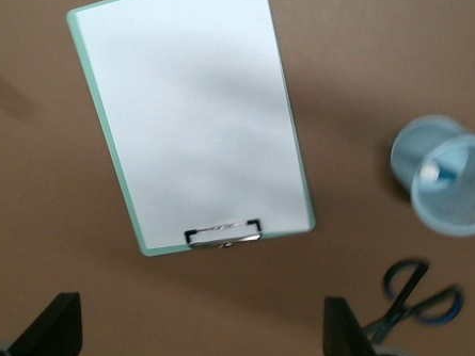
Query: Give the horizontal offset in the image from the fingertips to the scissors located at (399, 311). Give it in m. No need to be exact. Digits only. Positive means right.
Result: +0.22
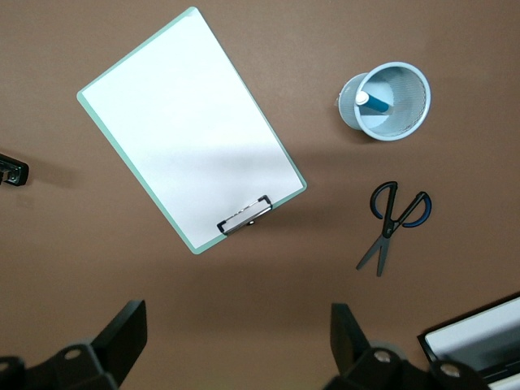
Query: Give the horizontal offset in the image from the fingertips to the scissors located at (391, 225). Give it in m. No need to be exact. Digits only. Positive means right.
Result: +0.22
